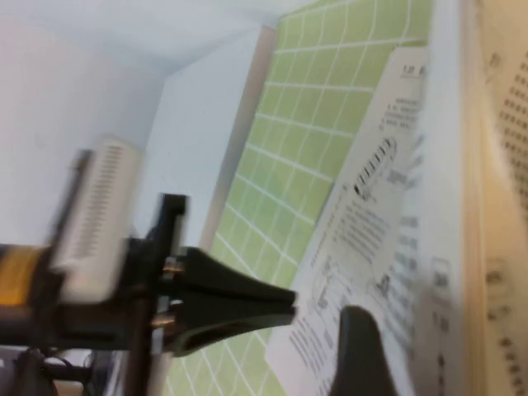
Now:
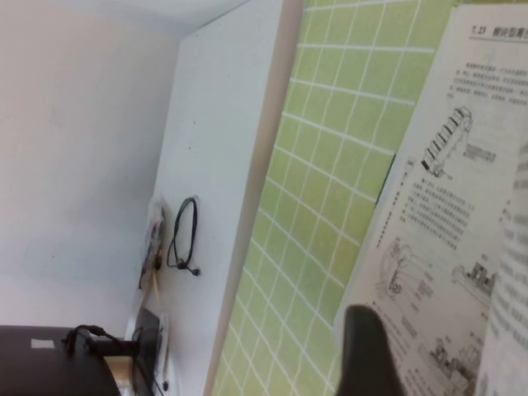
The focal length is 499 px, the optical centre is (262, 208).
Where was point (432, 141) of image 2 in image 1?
[364, 168]
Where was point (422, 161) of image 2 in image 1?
[355, 186]
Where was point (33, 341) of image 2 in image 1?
out of view
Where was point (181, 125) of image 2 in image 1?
[156, 156]
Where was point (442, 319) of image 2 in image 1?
hidden
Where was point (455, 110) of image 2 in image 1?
[384, 140]
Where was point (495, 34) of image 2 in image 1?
[421, 72]
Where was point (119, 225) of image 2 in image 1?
hidden
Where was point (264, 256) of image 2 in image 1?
hidden
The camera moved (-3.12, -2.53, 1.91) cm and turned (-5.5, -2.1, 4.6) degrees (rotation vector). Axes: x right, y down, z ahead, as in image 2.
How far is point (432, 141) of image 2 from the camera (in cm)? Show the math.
In image 1: (364, 168)
Lens distortion: small
Without the rotation = (364, 168) rotated by (5.5, 2.1, -4.6) degrees = (379, 110)
Shift in x = 379 - 432 = -53 px
Pixels from centre = 379 - 262 = 117 px
Depth = (focal length × move right - pixels from centre × move ahead) / shift = (499 × (-3.12) - 117 × 1.91) / (-53) = (-1556.88 - 223.47) / (-53) = -1780.35 / (-53) = 33.6 cm
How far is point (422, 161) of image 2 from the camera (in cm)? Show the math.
In image 1: (355, 186)
Lens distortion: small
Without the rotation = (355, 186) rotated by (5.5, 2.1, -4.6) degrees = (371, 129)
Shift in x = 371 - 422 = -51 px
Pixels from centre = 371 - 262 = 109 px
Depth = (focal length × move right - pixels from centre × move ahead) / shift = (499 × (-3.12) - 109 × 1.91) / (-51) = (-1556.88 - 208.19) / (-51) = -1765.07 / (-51) = 34.6 cm
